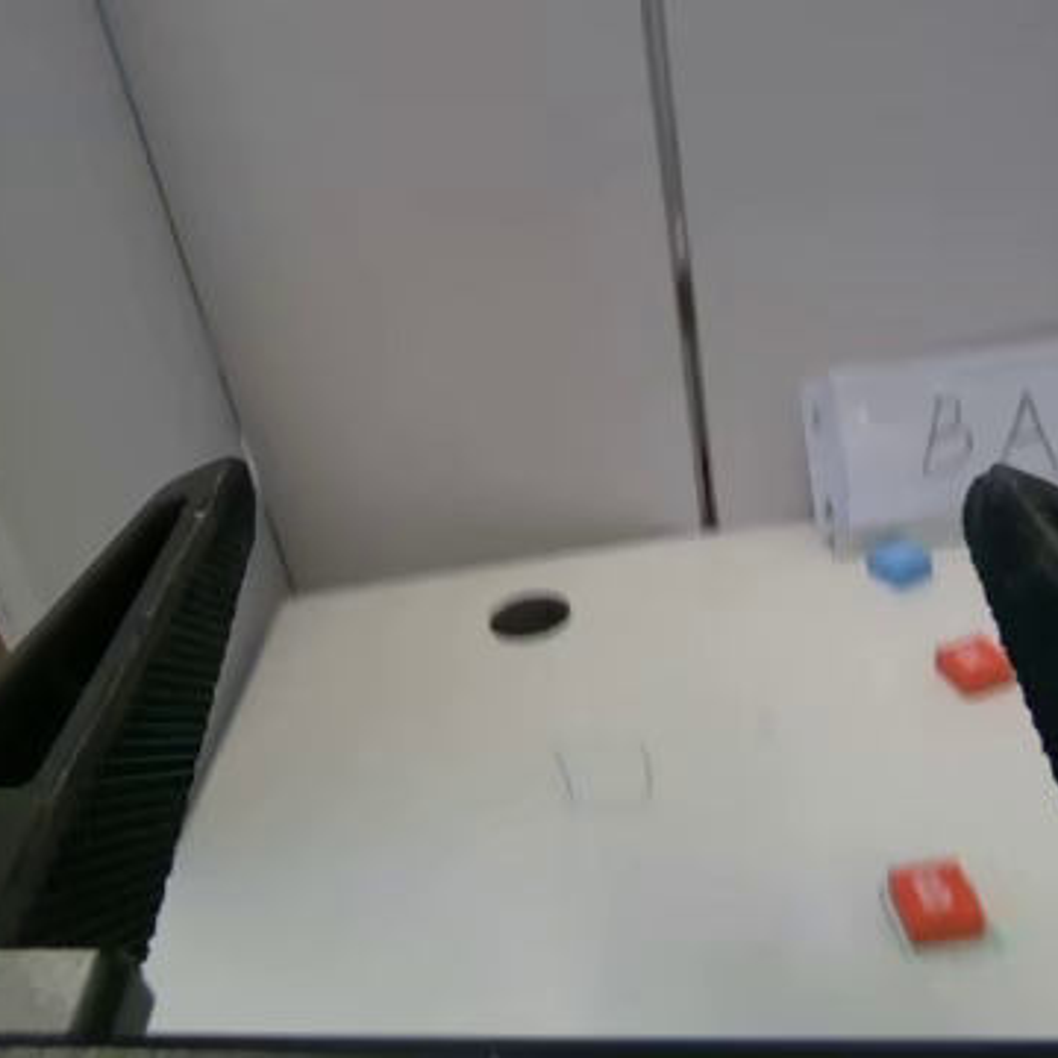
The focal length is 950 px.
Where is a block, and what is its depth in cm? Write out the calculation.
Pixel: (930, 886)
Edges: (893, 909), (977, 896)
Size in the image = sqrt((977 - 893)^2 + (909 - 896)^2) = 85 px
Physical size: about 3.5 cm
Depth = focal length * physical size / size in the image = 950 * 3.5 / 85 = 39.1 cm
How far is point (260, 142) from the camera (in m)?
0.628
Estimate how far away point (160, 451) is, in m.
0.600
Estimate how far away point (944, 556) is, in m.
0.651
